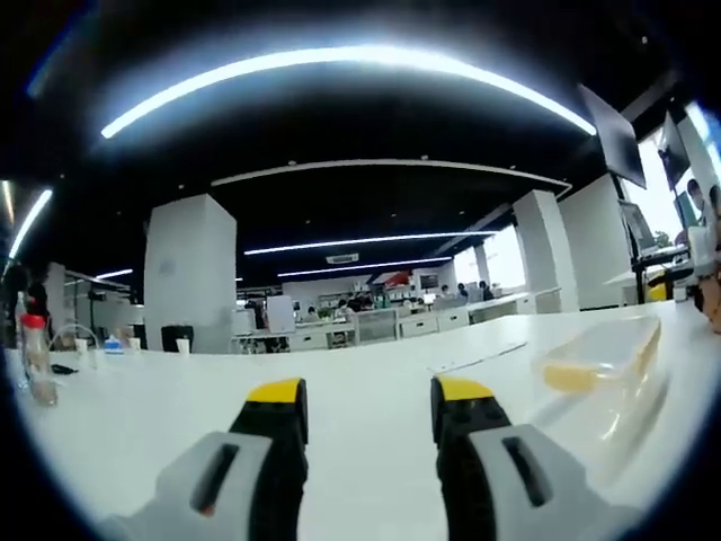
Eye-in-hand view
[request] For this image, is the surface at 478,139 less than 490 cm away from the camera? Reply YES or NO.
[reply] YES
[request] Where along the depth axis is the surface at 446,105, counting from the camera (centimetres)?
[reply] 189.4
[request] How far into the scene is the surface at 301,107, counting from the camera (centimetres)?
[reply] 176.1
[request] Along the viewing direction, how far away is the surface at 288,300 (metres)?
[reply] 2.444
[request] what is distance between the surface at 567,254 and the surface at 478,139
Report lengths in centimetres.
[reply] 283.9
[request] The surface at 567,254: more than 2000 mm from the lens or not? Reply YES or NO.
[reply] YES
